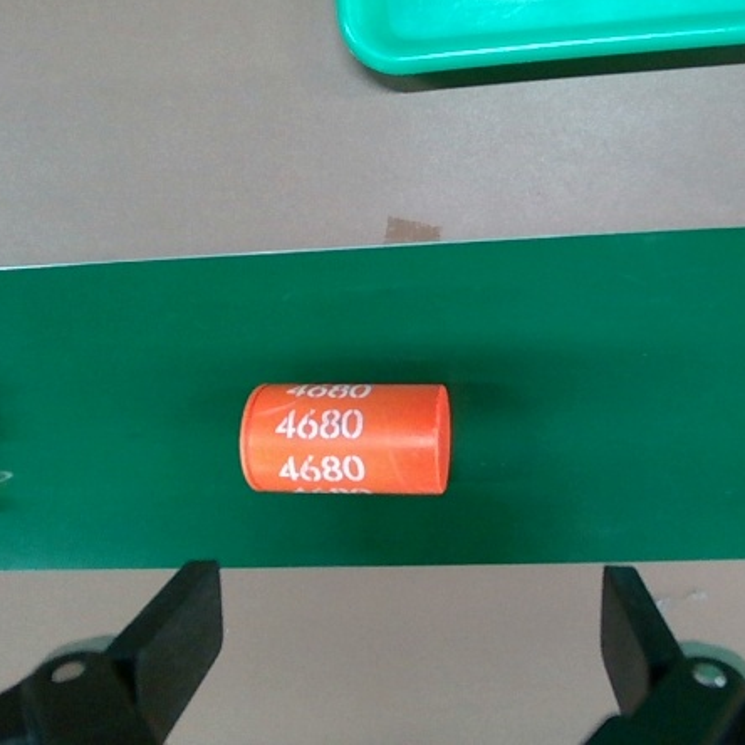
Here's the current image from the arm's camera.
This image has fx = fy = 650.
Operator: Work out how far the gripper fingertips are from the orange cylinder at x=312, y=438. Use cm. Number only.
Robot: 10.0
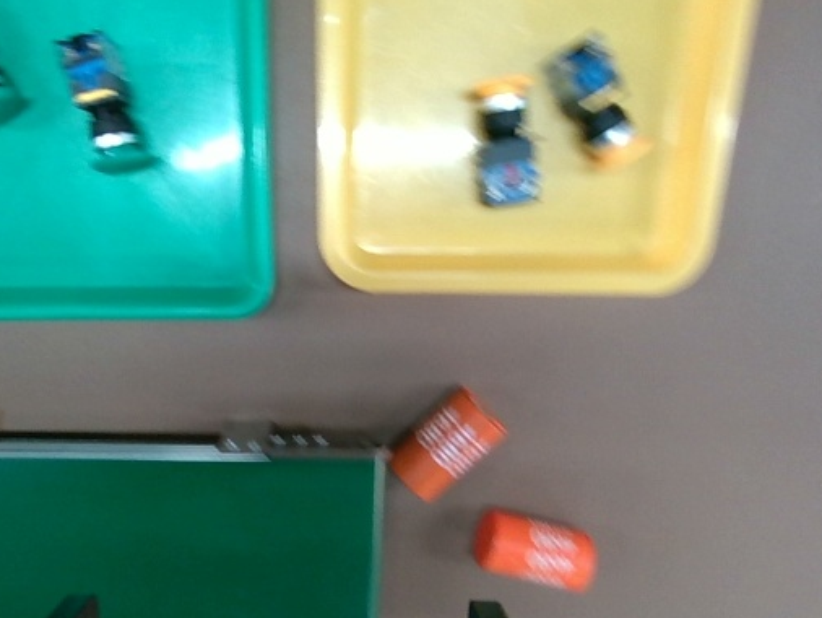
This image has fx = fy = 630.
Operator: Work out how far the gripper fingertips are from the green tray at x=13, y=230. Use cm. Number only.
Robot: 39.3
